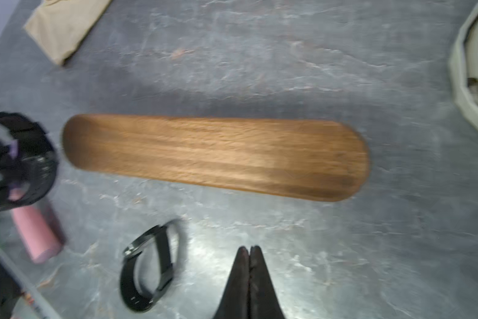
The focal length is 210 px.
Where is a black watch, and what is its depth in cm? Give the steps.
Location: (140, 302)
Edges: (140, 235), (150, 308)
Span in the image = √((150 − 140)² + (308 − 235)²) = 74 px
True span ≈ 7.2 cm
Depth = focal length × true span / span in the image = 210 × 7.2 / 74 = 20.4 cm
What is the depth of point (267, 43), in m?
0.249
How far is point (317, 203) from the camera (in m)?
0.201
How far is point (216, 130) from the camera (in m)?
0.150
